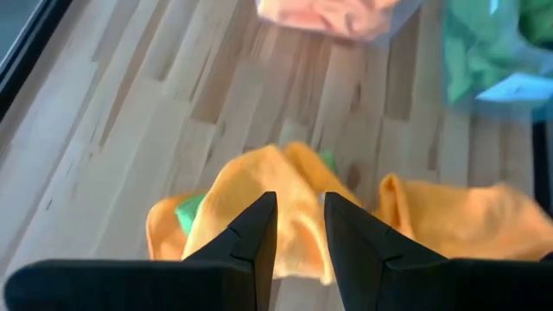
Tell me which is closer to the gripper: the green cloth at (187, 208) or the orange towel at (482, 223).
Pretty sure it's the green cloth.
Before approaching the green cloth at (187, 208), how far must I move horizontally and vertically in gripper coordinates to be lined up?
Shift 117 mm left and 111 mm down.
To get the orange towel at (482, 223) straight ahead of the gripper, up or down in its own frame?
You'd move down.
